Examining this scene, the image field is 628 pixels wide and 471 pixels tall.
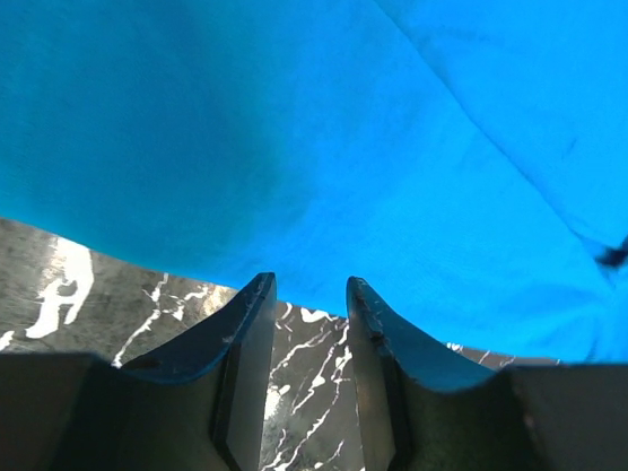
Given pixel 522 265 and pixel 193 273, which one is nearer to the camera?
pixel 193 273

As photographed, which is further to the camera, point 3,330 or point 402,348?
point 3,330

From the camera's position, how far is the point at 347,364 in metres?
0.246

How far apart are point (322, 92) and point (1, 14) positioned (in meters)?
0.093

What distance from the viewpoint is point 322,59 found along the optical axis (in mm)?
149

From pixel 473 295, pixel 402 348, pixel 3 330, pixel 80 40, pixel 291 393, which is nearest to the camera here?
pixel 402 348

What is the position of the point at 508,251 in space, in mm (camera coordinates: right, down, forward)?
(119, 10, 267)

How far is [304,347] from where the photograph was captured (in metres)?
0.221

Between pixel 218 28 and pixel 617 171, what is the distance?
0.904ft

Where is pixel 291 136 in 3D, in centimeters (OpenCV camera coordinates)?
(-0.8, -3.6, 15.8)

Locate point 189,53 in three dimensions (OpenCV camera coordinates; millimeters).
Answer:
(-37, -54, 128)

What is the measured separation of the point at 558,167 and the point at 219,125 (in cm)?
20.0

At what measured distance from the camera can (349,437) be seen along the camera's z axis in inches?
11.36

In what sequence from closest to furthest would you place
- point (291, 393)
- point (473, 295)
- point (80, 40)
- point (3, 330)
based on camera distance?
1. point (80, 40)
2. point (3, 330)
3. point (291, 393)
4. point (473, 295)

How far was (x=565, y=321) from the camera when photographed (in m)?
0.332

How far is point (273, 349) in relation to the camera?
8.28 inches

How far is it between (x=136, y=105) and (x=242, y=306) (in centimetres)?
6.8

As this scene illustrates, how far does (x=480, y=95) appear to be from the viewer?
0.625ft

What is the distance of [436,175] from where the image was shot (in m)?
0.202

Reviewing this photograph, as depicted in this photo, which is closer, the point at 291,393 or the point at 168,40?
the point at 168,40

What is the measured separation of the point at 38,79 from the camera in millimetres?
114

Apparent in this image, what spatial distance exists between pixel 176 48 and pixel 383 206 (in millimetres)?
107

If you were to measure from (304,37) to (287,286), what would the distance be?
0.098 m
